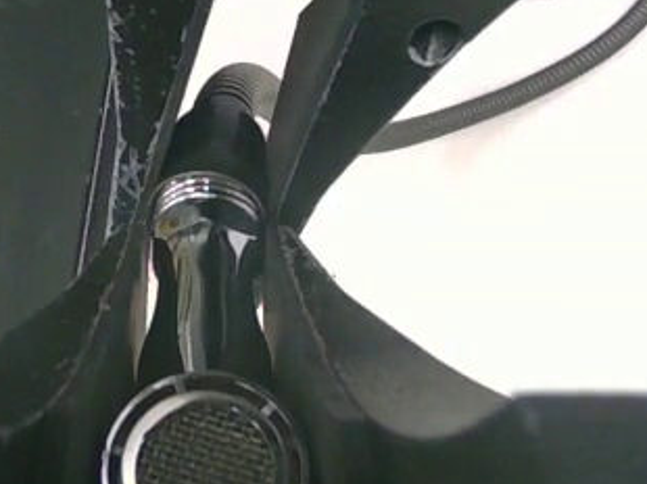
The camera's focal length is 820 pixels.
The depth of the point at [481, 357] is 45 cm.
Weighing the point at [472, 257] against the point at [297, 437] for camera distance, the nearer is the point at [297, 437].
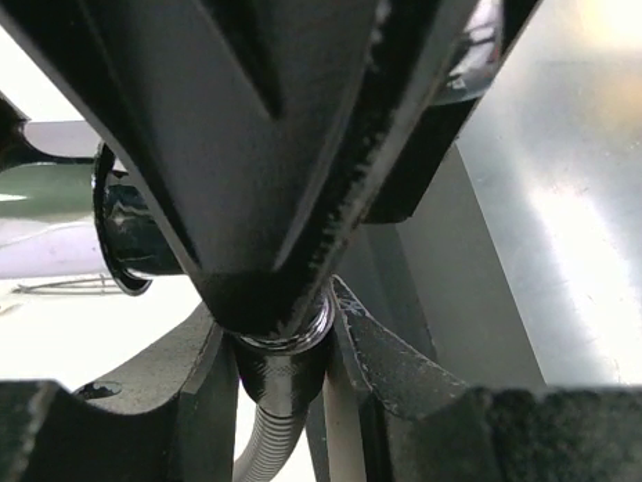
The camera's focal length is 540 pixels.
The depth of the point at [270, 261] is 7 cm.
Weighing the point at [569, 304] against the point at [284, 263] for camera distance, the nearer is the point at [284, 263].
